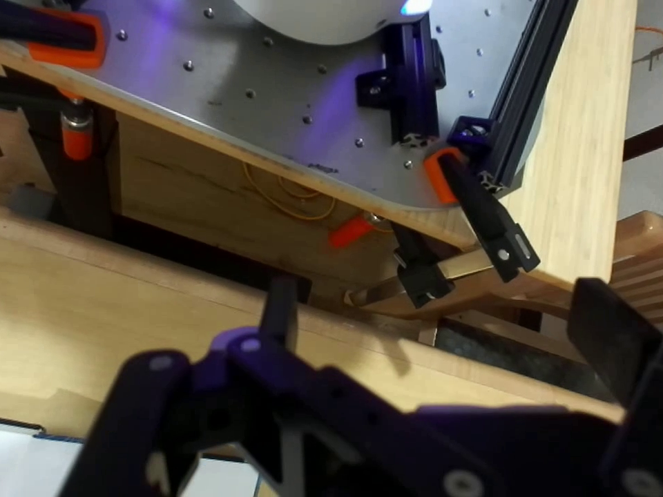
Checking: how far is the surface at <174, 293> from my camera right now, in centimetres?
About 45.6 centimetres.
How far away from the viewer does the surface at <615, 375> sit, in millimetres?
About 134 millimetres.
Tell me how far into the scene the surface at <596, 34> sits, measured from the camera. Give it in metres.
About 0.480 metres.
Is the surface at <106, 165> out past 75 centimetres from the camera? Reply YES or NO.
NO.
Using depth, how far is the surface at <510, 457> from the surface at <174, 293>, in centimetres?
About 40.9 centimetres.
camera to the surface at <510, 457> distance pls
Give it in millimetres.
About 84 millimetres.
